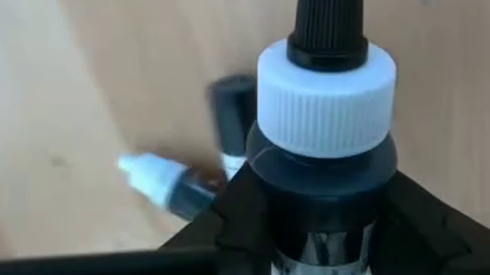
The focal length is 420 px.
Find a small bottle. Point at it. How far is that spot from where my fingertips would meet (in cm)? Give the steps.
Where the fingertips would meet: at (317, 170), depth ≈ 11.0 cm
Small bottle: at (181, 188), depth ≈ 15.0 cm
Forward = object depth - fingertip depth = 15.0 - 11.0 = 4.0 cm
Right of the fingertips ≈ -4.5 cm
Down from the fingertips ≈ 1.3 cm
Distance = √(forward² + right² + down²) = √(4.0² + (-4.5)² + 1.3²) = 6.2 cm
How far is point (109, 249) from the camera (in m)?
0.198
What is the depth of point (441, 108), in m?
0.136
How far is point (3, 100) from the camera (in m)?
0.178
